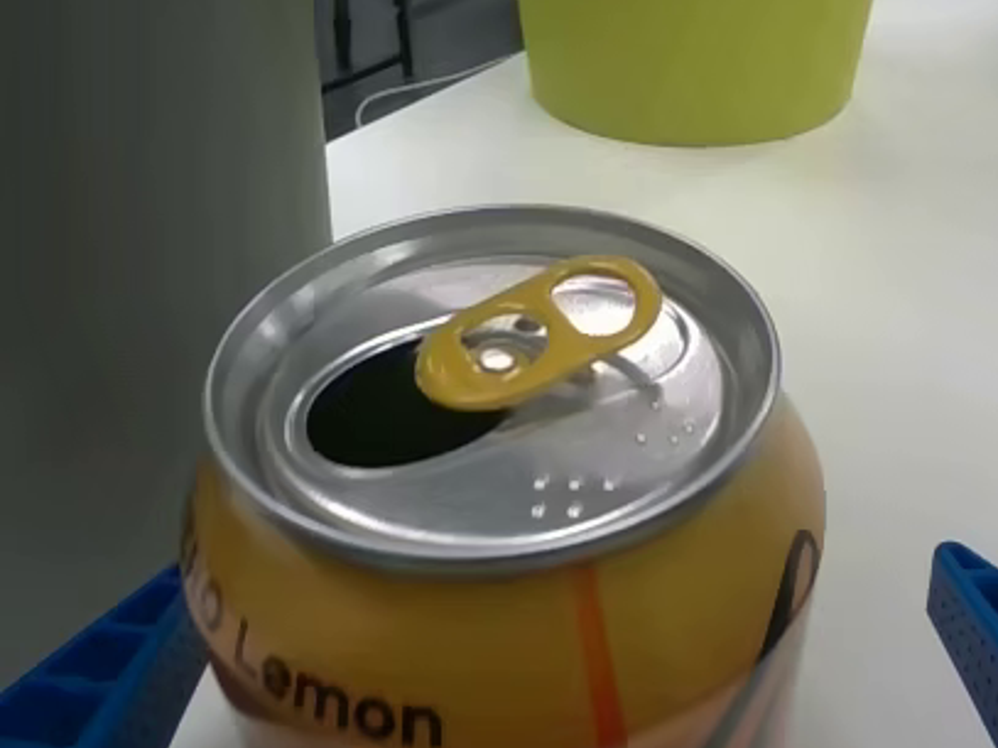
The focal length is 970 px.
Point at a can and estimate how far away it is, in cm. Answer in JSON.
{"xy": [503, 626], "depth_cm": 7.6}
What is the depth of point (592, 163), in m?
0.41
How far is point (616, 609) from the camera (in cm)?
7.7
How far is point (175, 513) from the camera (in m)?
0.21
